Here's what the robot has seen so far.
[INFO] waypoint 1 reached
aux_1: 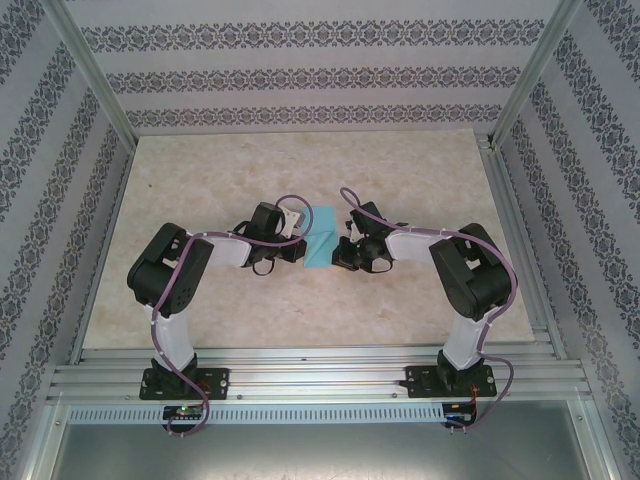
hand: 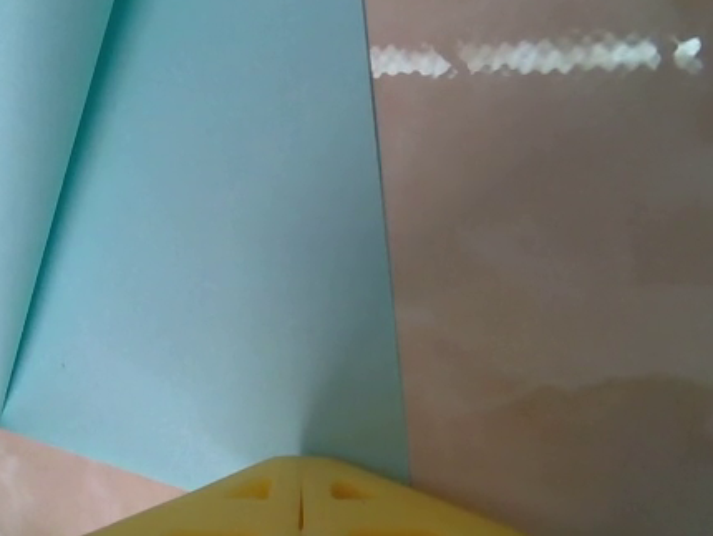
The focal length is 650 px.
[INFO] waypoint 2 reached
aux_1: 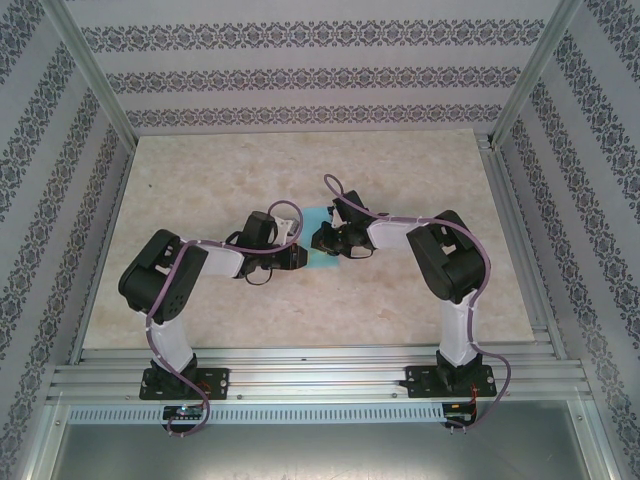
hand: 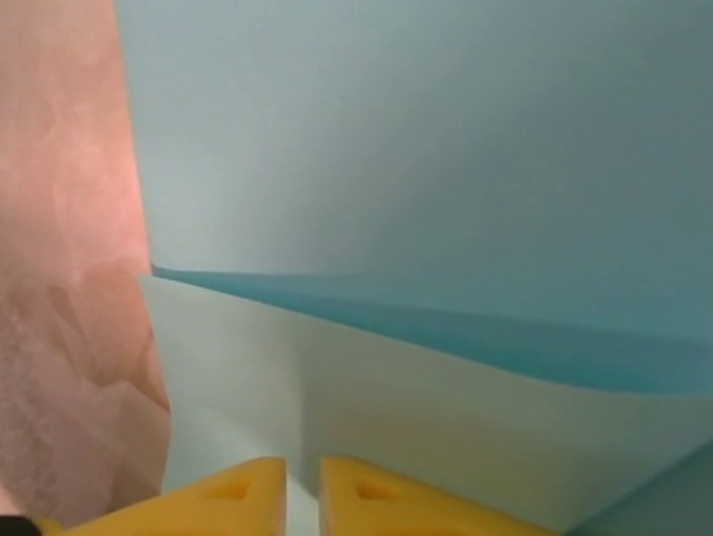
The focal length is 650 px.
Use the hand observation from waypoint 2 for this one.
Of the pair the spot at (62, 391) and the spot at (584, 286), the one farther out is the spot at (62, 391).
